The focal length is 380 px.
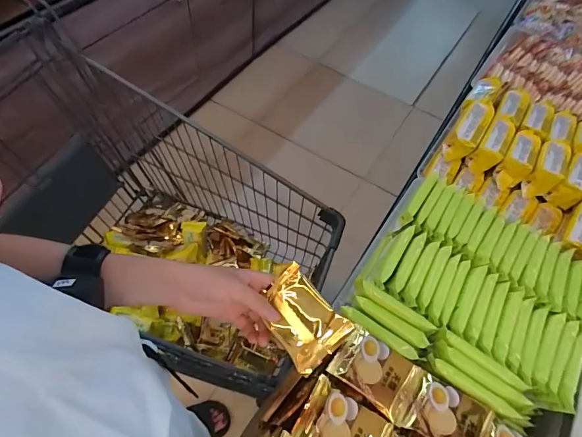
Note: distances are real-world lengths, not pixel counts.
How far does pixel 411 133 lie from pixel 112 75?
5.191 feet

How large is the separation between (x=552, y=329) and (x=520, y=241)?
0.128 m

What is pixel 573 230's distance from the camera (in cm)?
57.5

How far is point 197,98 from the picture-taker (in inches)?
74.02

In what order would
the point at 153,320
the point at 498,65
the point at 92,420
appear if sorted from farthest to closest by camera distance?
the point at 498,65 > the point at 153,320 > the point at 92,420

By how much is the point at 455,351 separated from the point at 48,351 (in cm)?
41.6

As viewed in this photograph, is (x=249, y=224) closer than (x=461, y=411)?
No

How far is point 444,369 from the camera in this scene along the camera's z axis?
1.423 feet

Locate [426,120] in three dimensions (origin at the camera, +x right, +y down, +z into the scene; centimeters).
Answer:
(71.0, -51.3, 197.7)

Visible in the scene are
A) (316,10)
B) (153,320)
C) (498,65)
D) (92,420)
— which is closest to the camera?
(92,420)

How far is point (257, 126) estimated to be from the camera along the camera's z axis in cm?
182.7

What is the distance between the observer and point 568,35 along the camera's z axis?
96.3cm

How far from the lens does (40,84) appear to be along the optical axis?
0.783 metres

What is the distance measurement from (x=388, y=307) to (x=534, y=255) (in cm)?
24.5

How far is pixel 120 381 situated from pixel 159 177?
0.748 m

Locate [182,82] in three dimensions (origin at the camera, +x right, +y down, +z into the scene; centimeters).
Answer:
(-51.8, -65.1, 180.4)

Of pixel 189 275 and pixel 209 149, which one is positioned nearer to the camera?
pixel 189 275

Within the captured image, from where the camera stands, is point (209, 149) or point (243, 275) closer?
point (243, 275)

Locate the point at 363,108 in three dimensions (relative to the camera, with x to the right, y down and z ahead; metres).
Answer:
(0.382, -0.581, 1.997)

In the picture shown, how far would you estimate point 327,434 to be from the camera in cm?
39.0

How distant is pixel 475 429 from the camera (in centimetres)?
40.3

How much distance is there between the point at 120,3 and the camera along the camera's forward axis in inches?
44.76

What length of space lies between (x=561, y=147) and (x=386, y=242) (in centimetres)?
36.9
